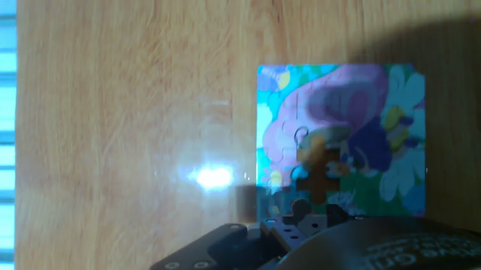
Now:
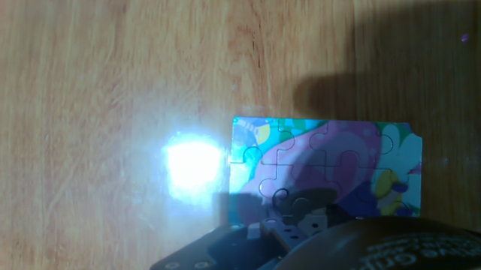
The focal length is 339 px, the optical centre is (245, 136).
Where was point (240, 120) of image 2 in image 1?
[263, 68]
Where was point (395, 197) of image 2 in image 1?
[402, 130]
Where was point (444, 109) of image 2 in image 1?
[444, 51]
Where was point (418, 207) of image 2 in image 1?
[423, 137]
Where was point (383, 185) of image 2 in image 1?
[391, 120]
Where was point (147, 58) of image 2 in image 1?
[182, 20]
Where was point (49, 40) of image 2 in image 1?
[99, 9]
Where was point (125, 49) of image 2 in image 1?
[163, 13]
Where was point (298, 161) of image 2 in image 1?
[316, 102]
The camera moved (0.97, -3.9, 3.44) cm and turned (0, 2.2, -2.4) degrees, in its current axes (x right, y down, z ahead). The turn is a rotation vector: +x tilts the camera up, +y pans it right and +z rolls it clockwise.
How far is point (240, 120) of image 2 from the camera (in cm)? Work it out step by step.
Same point in image 1: (263, 68)
Lens distortion: small
Without the rotation = (263, 68) rotated by (0, -2.2, 2.4) degrees = (253, 69)
Disparity in y = 69 - 120 = -51 px
Pixels from centre = 69 - 136 = -67 px
Depth = (focal length * move down - pixels from centre * move ahead) / disparity = (339 * (-3.9) - (-67) * 3.44) / (-51) = (-1322.1 - (-230.48)) / (-51) = -1091.62 / (-51) = 21.4 cm
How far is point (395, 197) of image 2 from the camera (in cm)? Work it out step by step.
Same point in image 1: (402, 130)
Lens distortion: small
Without the rotation = (402, 130) rotated by (0, -2.2, 2.4) degrees = (387, 136)
Disparity in y = 136 - 197 = -61 px
Pixels from centre = 136 - 136 = 0 px
Depth = (focal length * move down - pixels from centre * move ahead) / disparity = (339 * (-3.9) - 0 * 3.44) / (-61) = (-1322.1 - 0) / (-61) = -1322.1 / (-61) = 21.7 cm
